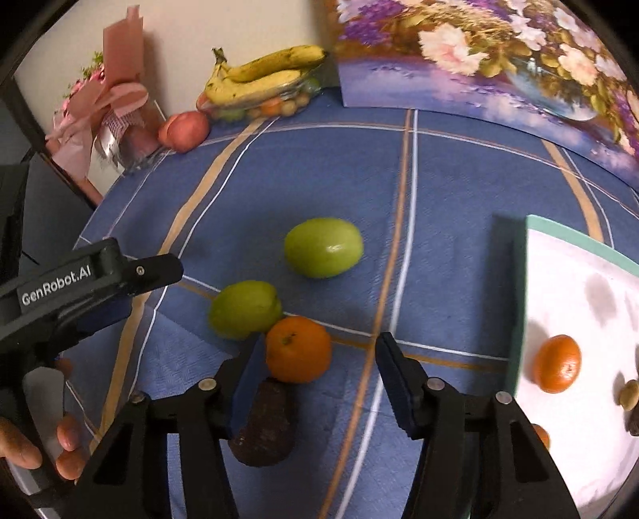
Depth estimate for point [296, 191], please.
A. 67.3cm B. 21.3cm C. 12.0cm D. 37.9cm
B
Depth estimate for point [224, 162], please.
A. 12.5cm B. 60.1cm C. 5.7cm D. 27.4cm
D
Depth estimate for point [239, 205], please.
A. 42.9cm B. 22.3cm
B
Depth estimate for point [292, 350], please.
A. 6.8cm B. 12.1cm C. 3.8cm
B
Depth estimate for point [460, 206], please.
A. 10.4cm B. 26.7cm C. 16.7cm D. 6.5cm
C
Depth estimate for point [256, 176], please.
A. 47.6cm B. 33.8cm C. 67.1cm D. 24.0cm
D
